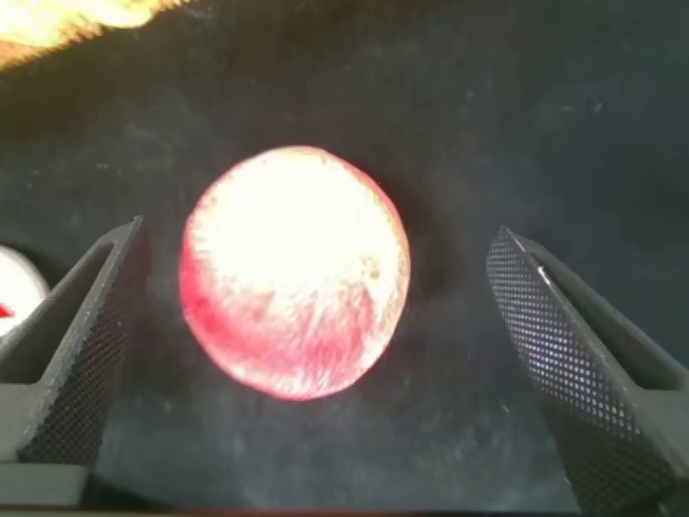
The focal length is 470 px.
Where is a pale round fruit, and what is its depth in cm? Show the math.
Pixel: (294, 264)
Endpoints: (239, 379), (346, 164)
Apparent span = sqrt((346 - 239)^2 + (379 - 164)^2) = 240 px
Actual span: about 6.3 cm
Depth = focal length * actual span / apparent span = 470 * 6.3 / 240 = 12.3 cm
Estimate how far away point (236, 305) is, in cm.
12.0
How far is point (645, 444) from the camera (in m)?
0.070
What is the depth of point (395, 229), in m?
0.121
